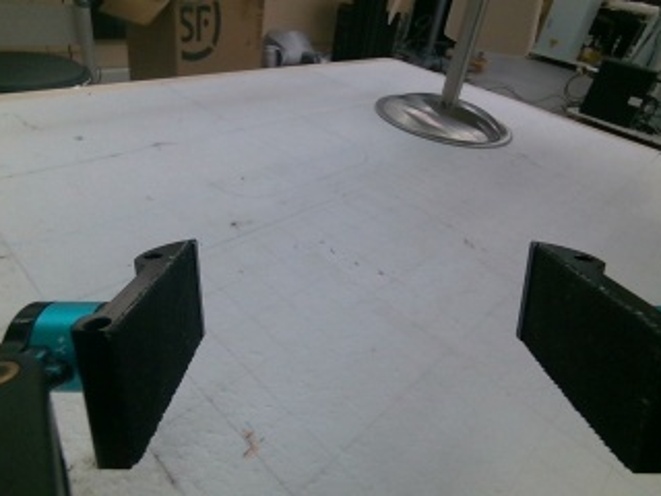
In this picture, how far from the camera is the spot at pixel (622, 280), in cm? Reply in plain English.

In camera coordinates, the spot at pixel (622, 280) has a depth of 28.3 cm.

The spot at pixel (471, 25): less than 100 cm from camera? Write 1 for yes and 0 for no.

1

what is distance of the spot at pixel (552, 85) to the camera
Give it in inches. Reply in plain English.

From the viewpoint of this photo, the spot at pixel (552, 85) is 131.8 in away.

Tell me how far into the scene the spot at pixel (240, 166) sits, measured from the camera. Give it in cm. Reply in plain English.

The depth of the spot at pixel (240, 166) is 32.1 cm.

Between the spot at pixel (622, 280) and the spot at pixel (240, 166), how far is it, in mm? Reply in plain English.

distance from the spot at pixel (240, 166) to the spot at pixel (622, 280) is roughly 262 mm

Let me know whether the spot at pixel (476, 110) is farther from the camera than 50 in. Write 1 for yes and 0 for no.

0

